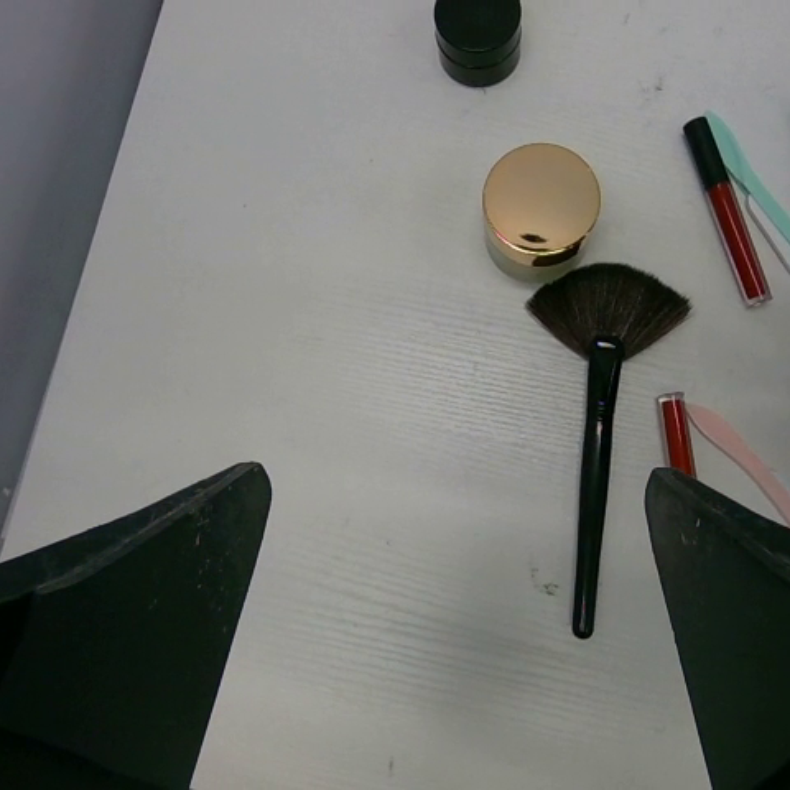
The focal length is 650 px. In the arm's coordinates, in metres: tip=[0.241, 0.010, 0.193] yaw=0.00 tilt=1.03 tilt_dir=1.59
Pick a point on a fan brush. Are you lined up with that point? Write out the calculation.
Fan brush: at (606, 311)
Spot straight below the gripper: (476, 490)
Offset right in the picture ≈ 0.066 m
Offset up in the picture ≈ 0.090 m
Picture right, in the arm's axes = (cos(yaw), sin(yaw)) = (cos(0.00), sin(0.00)) = (1.000, 0.000)
Picture up, in the arm's axes = (-sin(yaw), cos(yaw)) = (0.000, 1.000)
Move = offset right × picture right + offset up × picture up = 0.066 × (1.000, 0.000) + 0.090 × (0.000, 1.000) = (0.066, 0.090) m
Target = tip + move = (0.241, 0.010) + (0.066, 0.090) = (0.307, 0.100) m
Length of the move = √(0.066² + 0.090²) = 0.112 m
Lined up (within 0.02 m)? 0.112 ≥ 0.02, so no
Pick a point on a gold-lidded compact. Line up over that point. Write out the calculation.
Gold-lidded compact: at (540, 190)
Spot straight below the gripper: (476, 490)
Offset right in the picture ≈ 0.030 m
Offset up in the picture ≈ 0.137 m
Picture right, in the arm's axes = (cos(yaw), sin(yaw)) = (cos(0.00), sin(0.00)) = (1.000, 0.000)
Picture up, in the arm's axes = (-sin(yaw), cos(yaw)) = (0.000, 1.000)
Move = offset right × picture right + offset up × picture up = 0.030 × (1.000, 0.000) + 0.137 × (0.000, 1.000) = (0.030, 0.137) m
Target = tip + move = (0.241, 0.010) + (0.030, 0.137) = (0.271, 0.147) m
Length of the move = √(0.030² + 0.137²) = 0.140 m
Already lined up (within 0.02 m)? 0.140 ≥ 0.02, so no
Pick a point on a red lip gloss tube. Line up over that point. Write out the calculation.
Red lip gloss tube: at (711, 171)
Spot straight below the gripper: (476, 490)
Offset right in the picture ≈ 0.121 m
Offset up in the picture ≈ 0.164 m
Picture right, in the arm's axes = (cos(yaw), sin(yaw)) = (cos(0.00), sin(0.00)) = (1.000, 0.000)
Picture up, in the arm's axes = (-sin(yaw), cos(yaw)) = (0.000, 1.000)
Move = offset right × picture right + offset up × picture up = 0.121 × (1.000, 0.000) + 0.164 × (0.000, 1.000) = (0.121, 0.164) m
Target = tip + move = (0.241, 0.010) + (0.121, 0.164) = (0.362, 0.174) m
Length of the move = √(0.121² + 0.164²) = 0.204 m
Already lined up (within 0.02 m)? 0.204 ≥ 0.02, so no
